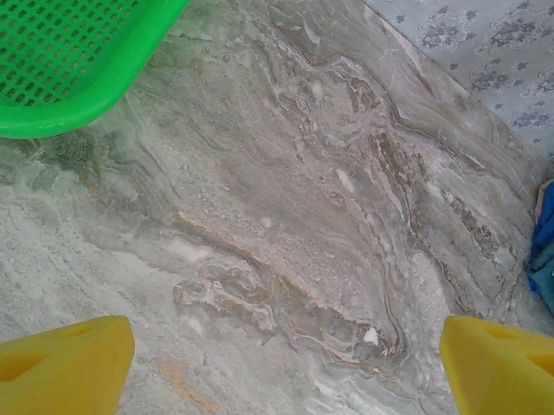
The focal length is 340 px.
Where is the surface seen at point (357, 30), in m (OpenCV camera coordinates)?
(0.100, -0.232, 0.441)

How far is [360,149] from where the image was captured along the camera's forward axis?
0.41 meters

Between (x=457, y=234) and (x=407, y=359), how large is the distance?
189 mm

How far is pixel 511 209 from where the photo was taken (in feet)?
1.80

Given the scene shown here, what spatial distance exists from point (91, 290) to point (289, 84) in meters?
0.28

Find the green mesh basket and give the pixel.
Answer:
(61, 60)

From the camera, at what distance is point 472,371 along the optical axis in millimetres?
79

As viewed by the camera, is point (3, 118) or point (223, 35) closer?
point (3, 118)

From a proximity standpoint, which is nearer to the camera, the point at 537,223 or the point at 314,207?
the point at 314,207

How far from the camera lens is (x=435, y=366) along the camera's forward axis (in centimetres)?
41.9

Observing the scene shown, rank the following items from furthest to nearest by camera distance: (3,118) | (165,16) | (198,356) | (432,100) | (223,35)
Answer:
(432,100) > (223,35) > (198,356) > (165,16) > (3,118)

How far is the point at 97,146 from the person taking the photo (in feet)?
0.91

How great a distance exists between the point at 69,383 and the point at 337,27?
45.6cm

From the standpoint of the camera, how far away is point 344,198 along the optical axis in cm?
39.0

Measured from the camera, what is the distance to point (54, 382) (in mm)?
64

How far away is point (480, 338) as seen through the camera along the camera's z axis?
75 millimetres

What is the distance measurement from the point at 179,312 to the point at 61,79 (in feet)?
0.69

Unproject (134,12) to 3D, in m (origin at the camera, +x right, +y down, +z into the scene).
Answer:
(-0.129, -0.173, 0.296)
